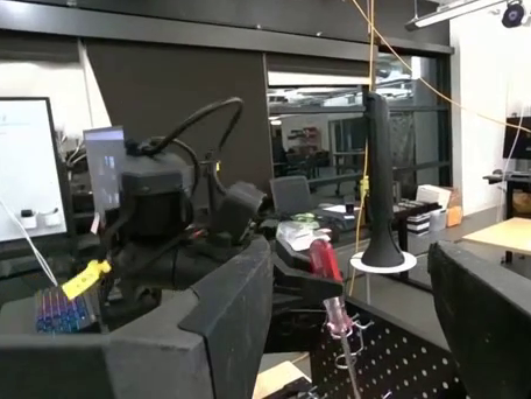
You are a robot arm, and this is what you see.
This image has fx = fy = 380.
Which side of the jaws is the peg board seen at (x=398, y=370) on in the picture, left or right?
right

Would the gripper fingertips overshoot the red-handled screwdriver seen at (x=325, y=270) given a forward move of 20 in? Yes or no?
yes

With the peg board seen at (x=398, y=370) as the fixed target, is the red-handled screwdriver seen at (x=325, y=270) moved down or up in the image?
down

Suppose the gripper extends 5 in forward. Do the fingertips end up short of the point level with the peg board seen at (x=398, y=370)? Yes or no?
yes

